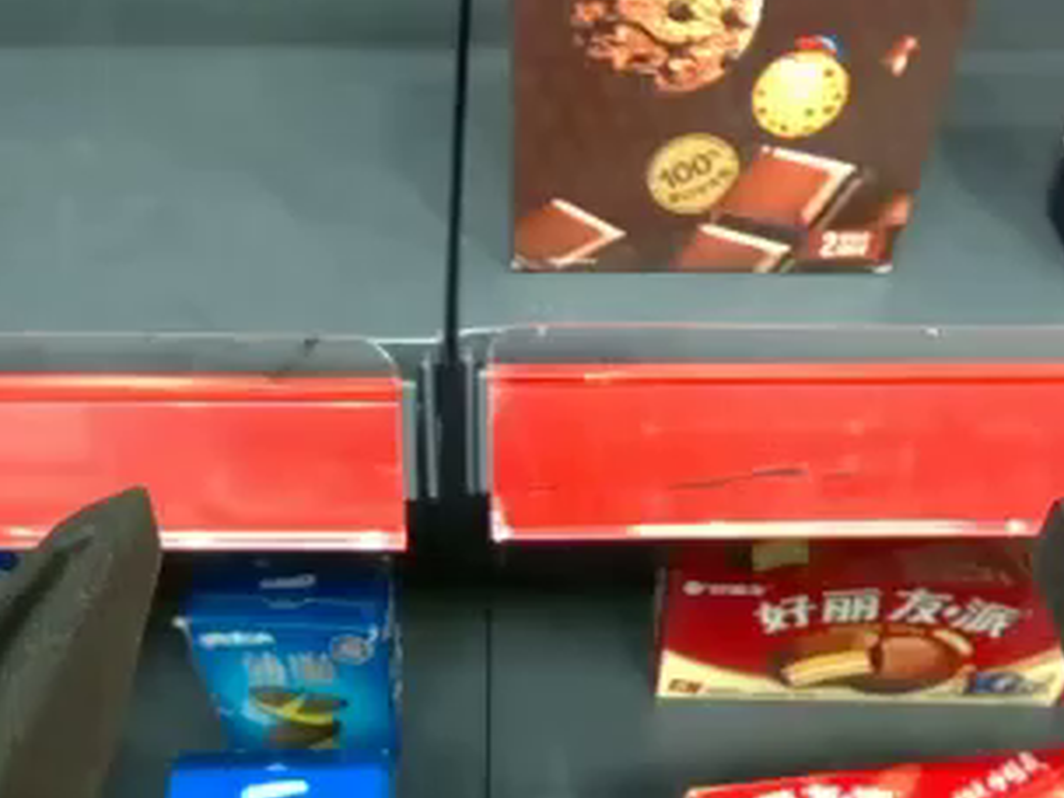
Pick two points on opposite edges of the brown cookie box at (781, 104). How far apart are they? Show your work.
Real size ≈ 8.9 cm
Opposite edges: (516, 104), (939, 104)
Size in pixels = 939 − 516 = 423 px
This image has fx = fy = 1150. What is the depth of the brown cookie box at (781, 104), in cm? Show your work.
Depth = focal length × real size / size in pixels = 1150 × 8.9 / 423 = 24.2 cm
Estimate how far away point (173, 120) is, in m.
0.316
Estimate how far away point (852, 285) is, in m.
0.270
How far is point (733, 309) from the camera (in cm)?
26.4
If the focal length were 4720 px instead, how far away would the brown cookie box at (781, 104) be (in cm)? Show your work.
Depth = focal length × real size / size in pixels = 4720 × 8.9 / 423 = 99.3 cm
